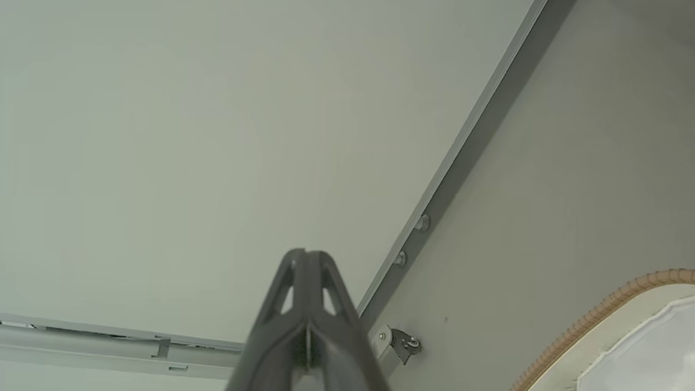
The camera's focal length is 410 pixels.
How much further from the camera does the spot at pixel (35, 288) appear to be than the spot at pixel (220, 69)?
A: 9.9 centimetres
B: 20.2 centimetres

A

Camera distance of the spot at pixel (200, 385)?
A: 69.3 centimetres
B: 148.4 centimetres

A

Looking at this photo, is the spot at pixel (187, 330) or the spot at pixel (587, 323) farther from where the picture was taken?
A: the spot at pixel (187, 330)
B: the spot at pixel (587, 323)

A

In terms of distance to the camera, which is greater: the spot at pixel (189, 292) or the spot at pixel (645, 210)?
A: the spot at pixel (645, 210)
B: the spot at pixel (189, 292)

B

If you stretched a string from the spot at pixel (189, 292) straight to the spot at pixel (645, 210), how long would it be?
A: 143.3 centimetres
B: 293.9 centimetres
C: 34.0 centimetres
D: 69.8 centimetres

D

The spot at pixel (187, 330) to the spot at pixel (220, 69), how far?
A: 53.6 centimetres
B: 14.9 centimetres
C: 28.3 centimetres

A

